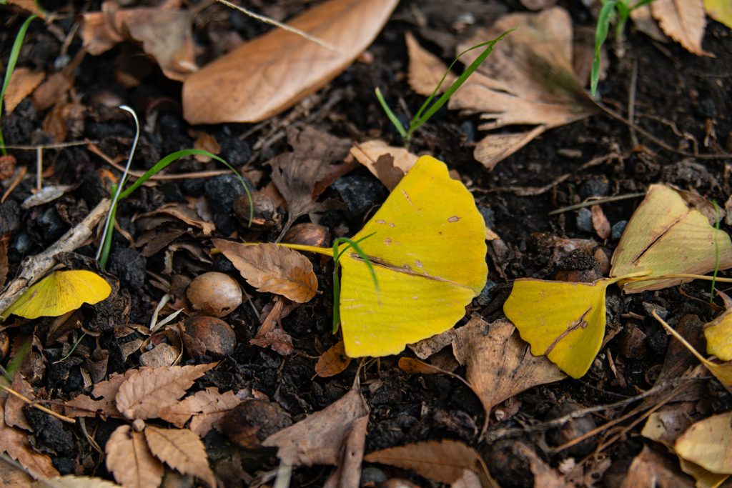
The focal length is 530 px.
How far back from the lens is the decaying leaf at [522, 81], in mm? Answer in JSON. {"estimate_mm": 219}
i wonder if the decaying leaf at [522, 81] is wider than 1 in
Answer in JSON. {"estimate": true}
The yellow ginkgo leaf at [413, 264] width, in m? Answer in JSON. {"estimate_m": 0.063}
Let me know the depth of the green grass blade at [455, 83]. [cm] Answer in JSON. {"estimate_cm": 18.7}
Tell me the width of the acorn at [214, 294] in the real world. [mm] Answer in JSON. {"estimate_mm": 18}
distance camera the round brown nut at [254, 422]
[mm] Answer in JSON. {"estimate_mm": 152}
